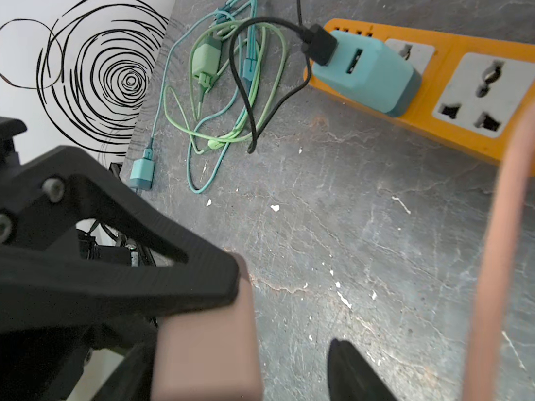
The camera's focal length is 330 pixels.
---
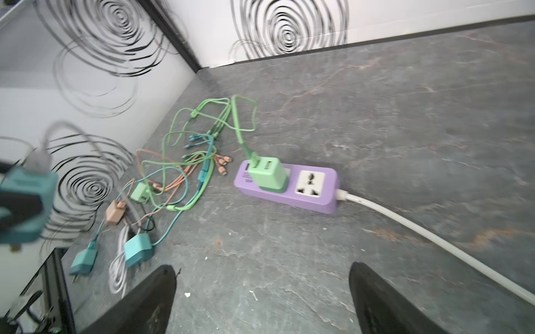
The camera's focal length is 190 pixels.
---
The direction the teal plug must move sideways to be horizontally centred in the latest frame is right.
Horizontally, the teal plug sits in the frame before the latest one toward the right.
